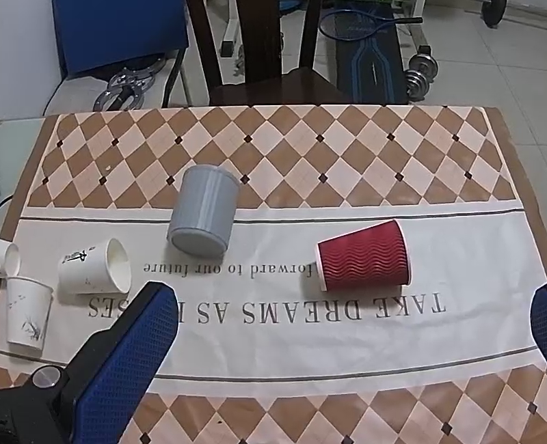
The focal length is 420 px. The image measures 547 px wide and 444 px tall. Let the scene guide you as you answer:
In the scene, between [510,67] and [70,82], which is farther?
[510,67]

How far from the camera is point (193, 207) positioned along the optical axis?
0.559m

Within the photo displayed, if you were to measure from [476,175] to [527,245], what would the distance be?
156mm

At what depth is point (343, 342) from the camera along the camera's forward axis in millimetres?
535

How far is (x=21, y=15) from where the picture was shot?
1.003 meters

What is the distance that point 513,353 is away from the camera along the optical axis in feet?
1.640

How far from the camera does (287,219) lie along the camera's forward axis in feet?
2.091

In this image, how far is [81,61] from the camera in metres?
1.302

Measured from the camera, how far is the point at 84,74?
1.346 m

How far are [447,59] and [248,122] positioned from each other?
175.3 centimetres

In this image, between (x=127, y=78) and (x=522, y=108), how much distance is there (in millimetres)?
1819

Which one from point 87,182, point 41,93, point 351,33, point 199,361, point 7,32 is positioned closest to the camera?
point 199,361

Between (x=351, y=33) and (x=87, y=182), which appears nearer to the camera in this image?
(x=87, y=182)

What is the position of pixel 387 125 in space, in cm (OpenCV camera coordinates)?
(20.5, -17.5, 73.1)

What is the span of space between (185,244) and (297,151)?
25.6 cm

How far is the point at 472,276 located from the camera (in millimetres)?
568

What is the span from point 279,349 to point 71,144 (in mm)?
540

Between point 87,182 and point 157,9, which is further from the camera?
point 157,9

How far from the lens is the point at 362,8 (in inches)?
75.49

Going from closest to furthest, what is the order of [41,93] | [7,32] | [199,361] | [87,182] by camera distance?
[199,361] → [87,182] → [7,32] → [41,93]

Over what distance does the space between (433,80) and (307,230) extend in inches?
65.07

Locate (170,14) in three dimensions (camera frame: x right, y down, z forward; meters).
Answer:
(-0.372, -0.676, 1.266)

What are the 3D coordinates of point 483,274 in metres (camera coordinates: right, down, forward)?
(0.307, 0.085, 0.568)
